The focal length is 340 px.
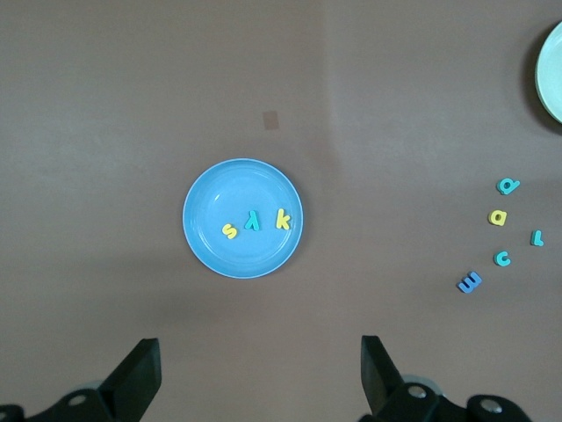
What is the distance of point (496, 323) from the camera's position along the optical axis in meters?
0.59

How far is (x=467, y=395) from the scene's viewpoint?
60.3cm

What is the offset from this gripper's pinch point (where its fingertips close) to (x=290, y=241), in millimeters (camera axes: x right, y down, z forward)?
(21, -18, 406)

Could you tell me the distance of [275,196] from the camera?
57.2 centimetres

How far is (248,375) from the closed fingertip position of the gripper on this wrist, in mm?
497

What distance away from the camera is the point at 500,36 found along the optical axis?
55.3 cm

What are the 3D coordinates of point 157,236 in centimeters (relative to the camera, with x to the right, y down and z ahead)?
(-21.7, 3.8, 58.6)

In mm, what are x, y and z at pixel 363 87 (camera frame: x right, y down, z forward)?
(132, -211, 562)

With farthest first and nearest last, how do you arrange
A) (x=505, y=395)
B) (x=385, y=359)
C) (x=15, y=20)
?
(x=505, y=395)
(x=15, y=20)
(x=385, y=359)

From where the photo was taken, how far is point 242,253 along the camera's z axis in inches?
22.87

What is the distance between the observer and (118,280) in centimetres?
59.2

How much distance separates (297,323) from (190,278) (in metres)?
0.20

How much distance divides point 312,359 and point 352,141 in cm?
38.4

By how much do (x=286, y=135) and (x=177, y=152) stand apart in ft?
0.61

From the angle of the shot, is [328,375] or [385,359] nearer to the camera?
[385,359]

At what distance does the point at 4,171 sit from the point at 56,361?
345 millimetres

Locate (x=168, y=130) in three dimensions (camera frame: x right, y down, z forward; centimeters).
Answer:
(-19.4, -14.2, 57.1)

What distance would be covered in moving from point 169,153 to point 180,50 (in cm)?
17.0

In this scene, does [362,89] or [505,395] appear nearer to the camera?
[362,89]

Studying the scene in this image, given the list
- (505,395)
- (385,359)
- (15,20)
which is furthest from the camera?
(505,395)

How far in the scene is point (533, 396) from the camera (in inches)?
23.69

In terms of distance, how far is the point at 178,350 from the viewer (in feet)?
1.97

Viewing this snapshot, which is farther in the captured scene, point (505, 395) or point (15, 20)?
point (505, 395)

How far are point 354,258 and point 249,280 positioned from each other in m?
0.18

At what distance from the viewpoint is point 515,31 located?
0.55 metres

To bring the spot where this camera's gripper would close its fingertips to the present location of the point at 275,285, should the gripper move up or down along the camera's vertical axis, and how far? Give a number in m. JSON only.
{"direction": "down", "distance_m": 0.060}

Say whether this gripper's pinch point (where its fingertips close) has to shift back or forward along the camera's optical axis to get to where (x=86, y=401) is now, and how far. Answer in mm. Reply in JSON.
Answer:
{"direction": "back", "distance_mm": 62}
